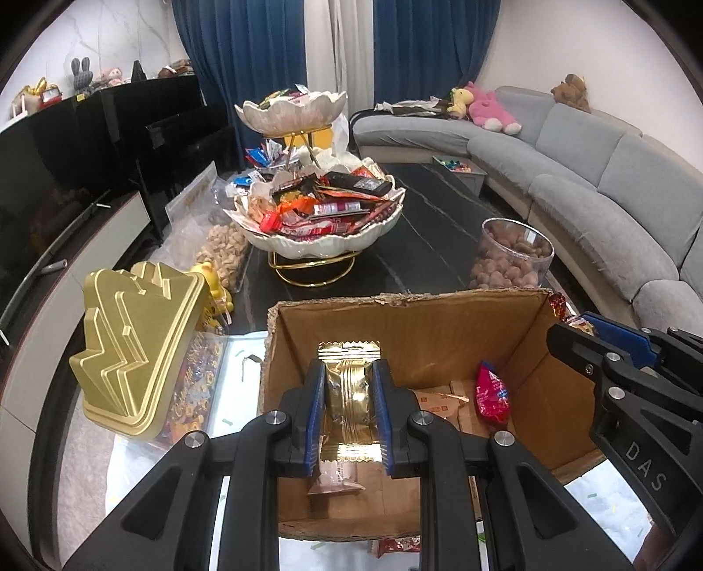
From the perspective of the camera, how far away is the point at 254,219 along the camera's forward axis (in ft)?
1.259

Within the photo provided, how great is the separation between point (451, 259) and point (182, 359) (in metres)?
0.440

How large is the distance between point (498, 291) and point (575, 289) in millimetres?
1165

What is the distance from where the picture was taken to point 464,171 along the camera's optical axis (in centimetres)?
138.3

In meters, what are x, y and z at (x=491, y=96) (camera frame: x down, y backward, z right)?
(-1.819, -1.661, 1.289)

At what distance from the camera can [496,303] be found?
0.624 feet

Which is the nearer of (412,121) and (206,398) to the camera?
(206,398)

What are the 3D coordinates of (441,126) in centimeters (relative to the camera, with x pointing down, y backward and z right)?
(-115.4, -146.5, 62.4)

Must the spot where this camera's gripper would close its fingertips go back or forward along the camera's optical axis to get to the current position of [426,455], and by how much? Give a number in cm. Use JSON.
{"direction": "back", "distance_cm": 6.7}

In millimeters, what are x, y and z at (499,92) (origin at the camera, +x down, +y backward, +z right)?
(-1926, -1662, 1410)

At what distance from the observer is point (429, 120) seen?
1.494 m

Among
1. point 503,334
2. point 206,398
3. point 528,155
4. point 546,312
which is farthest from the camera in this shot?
point 528,155

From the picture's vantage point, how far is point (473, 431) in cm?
23.6

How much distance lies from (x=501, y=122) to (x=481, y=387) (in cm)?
216.7

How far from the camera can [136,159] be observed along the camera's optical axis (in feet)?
3.241

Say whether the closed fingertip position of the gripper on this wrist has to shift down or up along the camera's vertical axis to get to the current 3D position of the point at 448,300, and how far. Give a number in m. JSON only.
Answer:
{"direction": "up", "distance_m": 0.034}

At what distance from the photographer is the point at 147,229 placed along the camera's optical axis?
1.211m

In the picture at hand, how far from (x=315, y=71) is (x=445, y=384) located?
2444 mm

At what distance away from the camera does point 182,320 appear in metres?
0.243

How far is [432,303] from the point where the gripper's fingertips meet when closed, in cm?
8.9

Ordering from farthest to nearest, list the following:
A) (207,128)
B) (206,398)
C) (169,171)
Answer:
(207,128) > (169,171) > (206,398)

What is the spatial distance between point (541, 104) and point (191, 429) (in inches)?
97.79

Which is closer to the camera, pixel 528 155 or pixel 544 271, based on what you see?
pixel 544 271

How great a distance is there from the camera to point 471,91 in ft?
5.511

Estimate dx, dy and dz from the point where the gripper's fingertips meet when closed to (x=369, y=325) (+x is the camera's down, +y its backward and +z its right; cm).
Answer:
(-1.5, -6.9, 1.6)

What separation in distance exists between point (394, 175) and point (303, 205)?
51.0 cm

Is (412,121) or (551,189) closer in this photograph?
(551,189)
